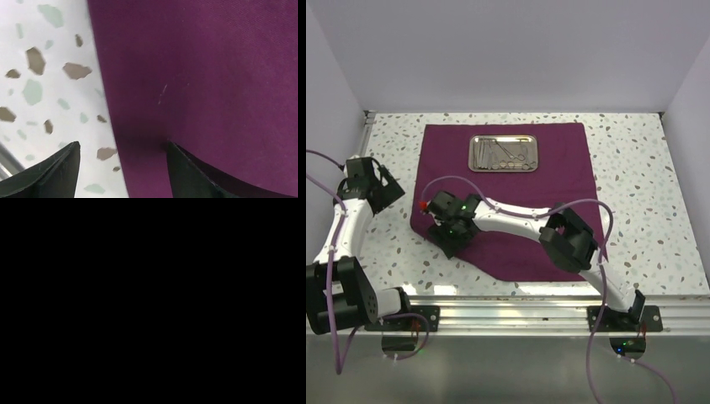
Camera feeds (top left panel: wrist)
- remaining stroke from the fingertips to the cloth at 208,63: 3.8 cm
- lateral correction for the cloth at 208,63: right
